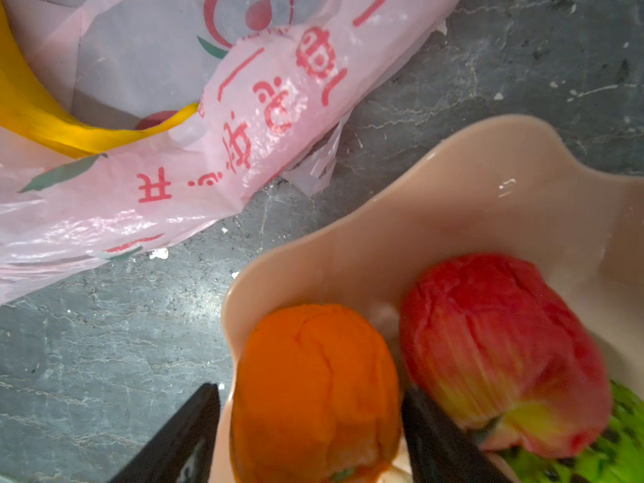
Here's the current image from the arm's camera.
Operator: If the arm is centered on the red plastic apple at 498,347 and needs to be centered on the yellow banana at 5,95, does it move left or right in the camera view?
Robot: Left
Operator: First claim: the yellow banana at 5,95 is closer to the camera than the red plastic apple at 498,347. Second claim: the red plastic apple at 498,347 is closer to the camera than the yellow banana at 5,95. Which should be rejected, the second claim or the first claim?
Robot: The first claim
Operator: With a barrier placed midway between the red plastic apple at 498,347 and the bumpy green fruit at 627,452, which side of it in the image, right or left, would the arm reach to grab the red plastic apple at 498,347?
Robot: Left
Operator: At a constant speed, which of the red plastic apple at 498,347 or the yellow banana at 5,95 would the camera reach later if heading straight for it?
Robot: The yellow banana
Operator: In the camera's view, should the gripper head right or left to get from the bumpy green fruit at 627,452 to the yellow banana at 5,95?
Robot: Left
